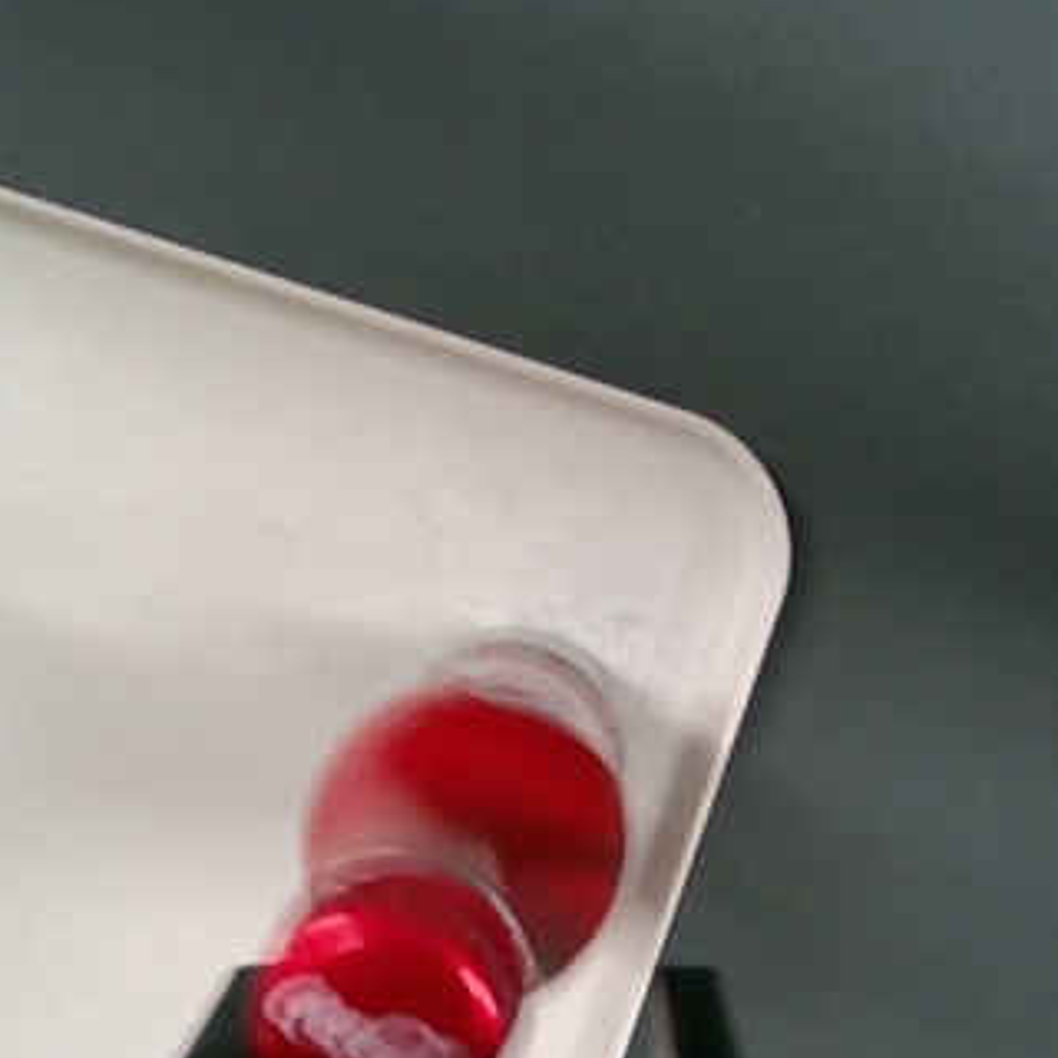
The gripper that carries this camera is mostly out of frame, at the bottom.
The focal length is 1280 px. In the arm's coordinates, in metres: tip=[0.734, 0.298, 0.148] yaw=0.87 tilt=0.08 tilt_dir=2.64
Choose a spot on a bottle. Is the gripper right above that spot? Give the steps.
Bottle: at (457, 881)
Going straight down, the gripper lands at: (457, 1034)
Gap right in the picture ≈ 0.003 m
Gap up in the picture ≈ 0.025 m
Picture right, in the arm's axes = (cos(yaw), sin(yaw)) = (cos(0.87), sin(0.87)) = (0.645, 0.764)
Picture up, in the arm's axes = (-sin(yaw), cos(yaw)) = (-0.764, 0.645)
Move = gap right * picture right + gap up * picture up = 0.003 * (0.645, 0.764) + 0.025 * (-0.764, 0.645) = (-0.017, 0.018) m
New position = tip + move = (0.734, 0.298) + (-0.017, 0.018) = (0.717, 0.316) m
Length of the move = sqrt((-0.017)^2 + 0.018^2) = 0.025 m
Lined up (within 0.02 m)? 0.025 >= 0.02, so no
